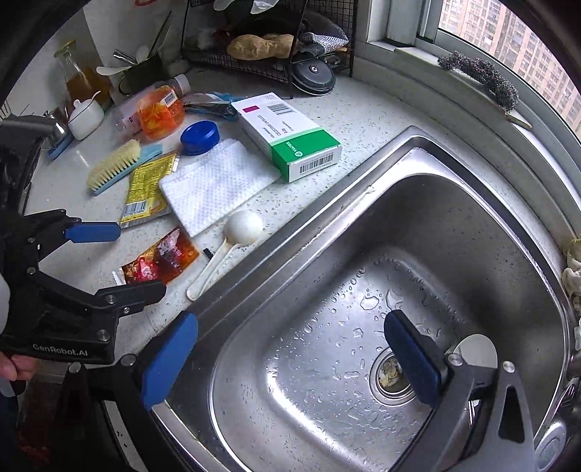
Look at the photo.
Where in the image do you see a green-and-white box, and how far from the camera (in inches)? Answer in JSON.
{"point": [290, 139], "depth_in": 7.0}

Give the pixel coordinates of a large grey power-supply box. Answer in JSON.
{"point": null}

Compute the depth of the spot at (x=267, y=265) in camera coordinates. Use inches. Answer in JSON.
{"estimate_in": 6.0}

